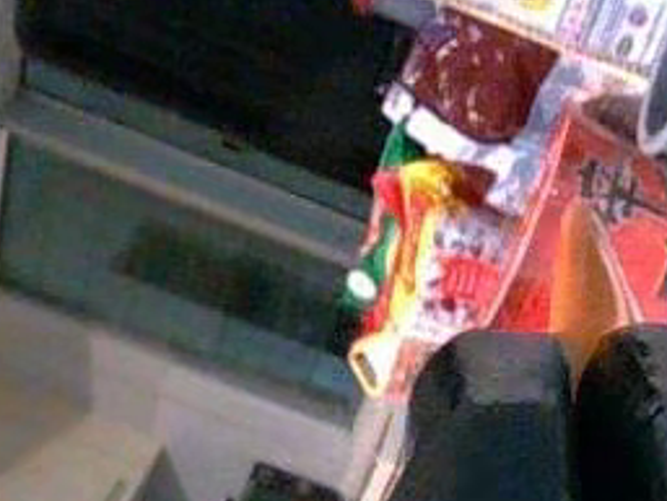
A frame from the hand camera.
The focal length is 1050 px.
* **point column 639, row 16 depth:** 40 cm
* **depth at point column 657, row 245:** 44 cm
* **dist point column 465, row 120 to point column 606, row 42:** 14 cm
